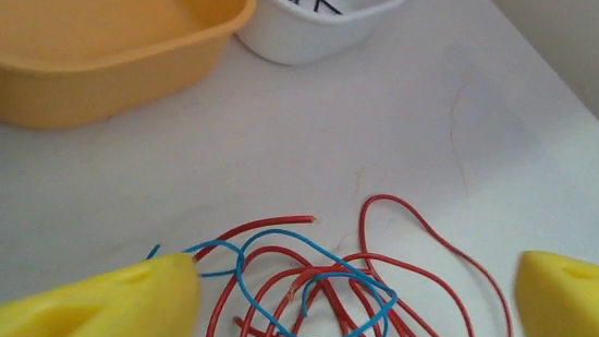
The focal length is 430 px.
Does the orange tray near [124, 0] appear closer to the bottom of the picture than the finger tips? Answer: No
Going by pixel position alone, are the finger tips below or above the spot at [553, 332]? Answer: Above
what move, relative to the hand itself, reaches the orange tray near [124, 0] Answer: Left 16 cm, then up 2 cm, then forward 23 cm
